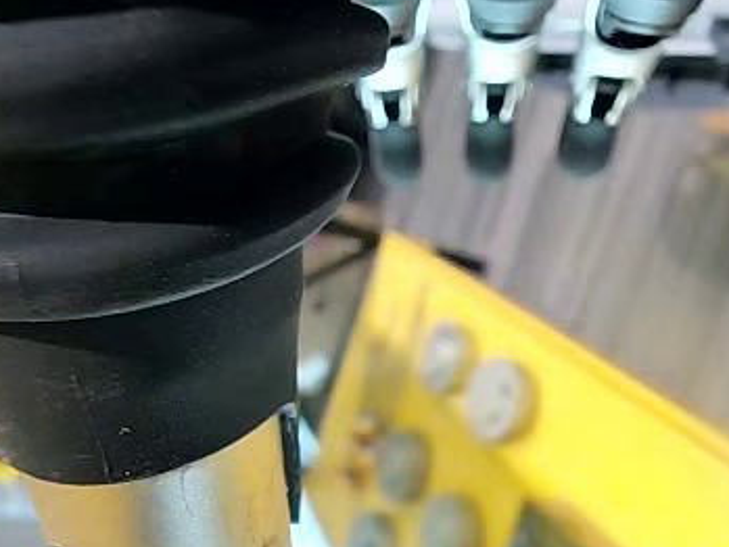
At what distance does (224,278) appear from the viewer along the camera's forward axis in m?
0.058

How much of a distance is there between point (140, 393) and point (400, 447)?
0.727m

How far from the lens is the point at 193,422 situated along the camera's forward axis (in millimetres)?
69

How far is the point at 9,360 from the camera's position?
62mm

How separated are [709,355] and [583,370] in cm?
19.4

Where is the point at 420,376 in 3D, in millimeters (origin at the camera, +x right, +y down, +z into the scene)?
(69, 122, 751)

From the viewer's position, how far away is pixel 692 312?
2.204 ft

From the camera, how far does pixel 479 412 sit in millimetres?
651

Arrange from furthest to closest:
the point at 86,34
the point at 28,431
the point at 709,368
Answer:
1. the point at 709,368
2. the point at 28,431
3. the point at 86,34

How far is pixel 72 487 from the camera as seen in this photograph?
70 millimetres

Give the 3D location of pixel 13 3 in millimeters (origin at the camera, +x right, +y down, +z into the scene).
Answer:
(-24, -19, 45)

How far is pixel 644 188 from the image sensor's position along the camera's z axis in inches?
29.63

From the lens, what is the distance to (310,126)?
6.5cm

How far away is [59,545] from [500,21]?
4.54 inches

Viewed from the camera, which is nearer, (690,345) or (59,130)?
(59,130)

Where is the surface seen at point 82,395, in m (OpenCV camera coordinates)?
(-0.027, 0.012, 0.064)

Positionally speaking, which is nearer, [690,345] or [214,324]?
[214,324]

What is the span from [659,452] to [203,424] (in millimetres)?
482

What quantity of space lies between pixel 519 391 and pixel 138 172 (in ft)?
1.947

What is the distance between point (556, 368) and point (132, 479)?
0.545 m

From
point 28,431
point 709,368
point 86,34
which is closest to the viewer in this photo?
point 86,34

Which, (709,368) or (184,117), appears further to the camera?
(709,368)

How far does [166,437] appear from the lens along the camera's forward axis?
6.8 centimetres
